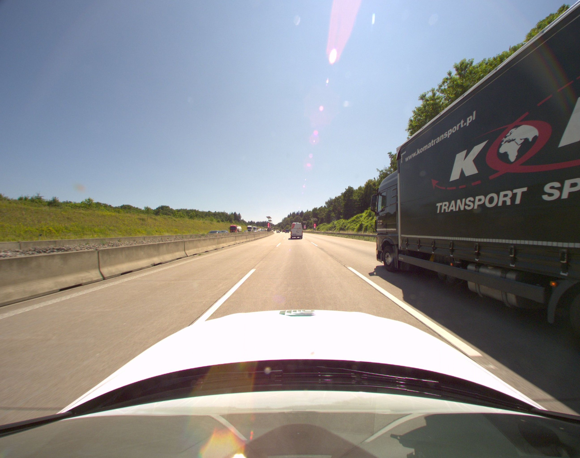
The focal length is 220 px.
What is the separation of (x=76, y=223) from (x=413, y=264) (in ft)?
143

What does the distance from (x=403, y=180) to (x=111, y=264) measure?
1021 centimetres

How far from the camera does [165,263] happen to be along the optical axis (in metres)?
10.8

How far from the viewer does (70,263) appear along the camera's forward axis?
632cm

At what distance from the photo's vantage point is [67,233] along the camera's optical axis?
29.4 m

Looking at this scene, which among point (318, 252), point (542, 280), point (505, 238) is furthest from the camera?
point (318, 252)

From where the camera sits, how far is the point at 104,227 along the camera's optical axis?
35.4 m

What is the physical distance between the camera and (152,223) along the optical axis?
52.5 metres

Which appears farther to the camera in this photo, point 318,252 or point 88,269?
point 318,252

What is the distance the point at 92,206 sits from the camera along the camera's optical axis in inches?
1619

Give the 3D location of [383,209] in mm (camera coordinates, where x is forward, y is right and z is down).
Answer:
(7736, 3189, -650)

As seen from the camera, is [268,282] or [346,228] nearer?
[268,282]

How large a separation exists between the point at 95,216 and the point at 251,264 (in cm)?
4400

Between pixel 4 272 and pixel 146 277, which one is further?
pixel 146 277

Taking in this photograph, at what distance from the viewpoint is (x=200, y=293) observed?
5.43 metres

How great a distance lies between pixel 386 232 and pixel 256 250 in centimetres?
1109

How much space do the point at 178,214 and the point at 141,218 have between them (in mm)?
27497

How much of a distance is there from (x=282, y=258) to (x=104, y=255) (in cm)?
730

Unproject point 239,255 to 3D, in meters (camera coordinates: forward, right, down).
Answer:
(13.92, -3.53, 1.73)

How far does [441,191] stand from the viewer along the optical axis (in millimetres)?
4739

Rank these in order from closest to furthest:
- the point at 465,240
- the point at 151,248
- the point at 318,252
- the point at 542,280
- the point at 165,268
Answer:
the point at 542,280, the point at 465,240, the point at 165,268, the point at 151,248, the point at 318,252

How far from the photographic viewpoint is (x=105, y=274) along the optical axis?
7.29 meters

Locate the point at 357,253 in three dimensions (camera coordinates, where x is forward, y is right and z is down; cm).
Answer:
(1299, 380, 155)
